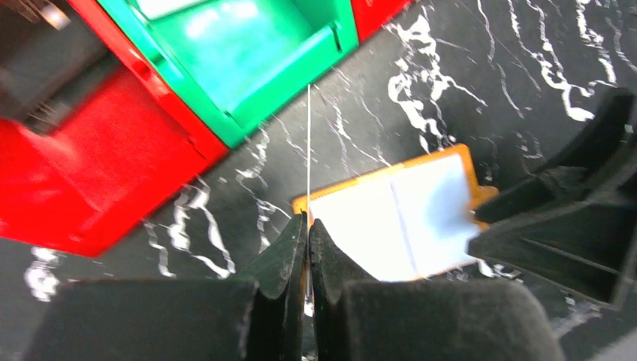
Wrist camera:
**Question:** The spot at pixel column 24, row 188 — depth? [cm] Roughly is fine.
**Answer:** It's 20 centimeters away.

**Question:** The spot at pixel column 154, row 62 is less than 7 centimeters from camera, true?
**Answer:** no

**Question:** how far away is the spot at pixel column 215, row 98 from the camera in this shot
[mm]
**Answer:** That's 249 millimeters.

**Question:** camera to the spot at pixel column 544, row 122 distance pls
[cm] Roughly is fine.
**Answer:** The depth is 30 centimeters.

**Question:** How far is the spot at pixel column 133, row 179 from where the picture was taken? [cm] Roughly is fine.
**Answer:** It's 25 centimeters away.

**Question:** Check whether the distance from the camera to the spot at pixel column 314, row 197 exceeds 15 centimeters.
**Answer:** yes

